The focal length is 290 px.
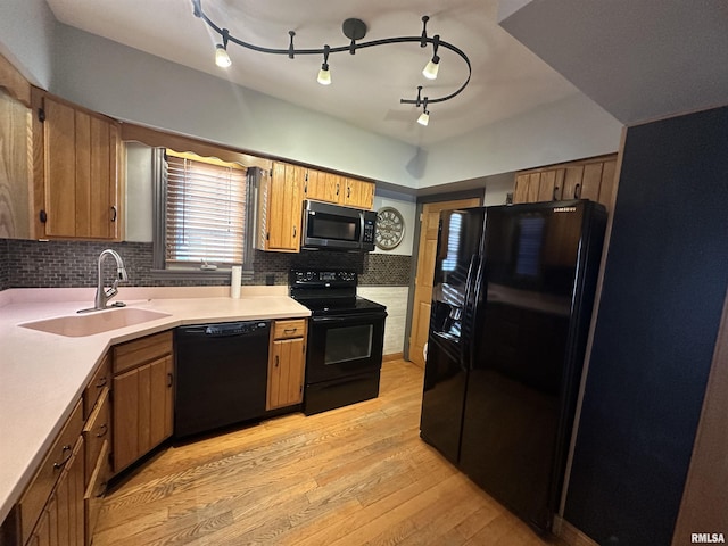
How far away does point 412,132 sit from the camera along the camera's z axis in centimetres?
275

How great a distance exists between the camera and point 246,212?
8.56ft

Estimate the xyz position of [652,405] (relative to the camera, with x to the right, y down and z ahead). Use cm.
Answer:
(130, 60, 131)

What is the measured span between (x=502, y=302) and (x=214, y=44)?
2300mm

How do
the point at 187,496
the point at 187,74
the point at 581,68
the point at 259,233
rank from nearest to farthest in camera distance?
the point at 581,68 < the point at 187,496 < the point at 187,74 < the point at 259,233

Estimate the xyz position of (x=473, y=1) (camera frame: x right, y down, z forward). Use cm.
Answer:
(49, -120, 129)

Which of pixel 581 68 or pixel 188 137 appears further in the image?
pixel 188 137

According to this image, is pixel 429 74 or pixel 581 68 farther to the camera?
pixel 429 74

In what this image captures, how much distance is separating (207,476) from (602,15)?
275cm

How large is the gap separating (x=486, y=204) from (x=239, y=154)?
90.1 inches

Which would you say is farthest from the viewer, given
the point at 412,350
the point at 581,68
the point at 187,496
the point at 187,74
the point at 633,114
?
the point at 412,350

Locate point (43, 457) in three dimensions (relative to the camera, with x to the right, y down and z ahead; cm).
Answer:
(-85, 49, 77)

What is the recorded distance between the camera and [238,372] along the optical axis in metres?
2.12

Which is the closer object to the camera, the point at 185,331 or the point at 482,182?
the point at 185,331

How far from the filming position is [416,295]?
144 inches

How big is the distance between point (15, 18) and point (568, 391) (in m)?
3.07

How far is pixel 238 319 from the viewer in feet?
6.77

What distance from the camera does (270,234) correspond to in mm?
2473

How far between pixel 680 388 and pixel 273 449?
2278 mm

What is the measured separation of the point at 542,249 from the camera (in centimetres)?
151

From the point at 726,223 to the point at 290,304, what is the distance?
99.4 inches

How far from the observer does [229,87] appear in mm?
2148

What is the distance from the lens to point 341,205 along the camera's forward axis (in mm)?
2748
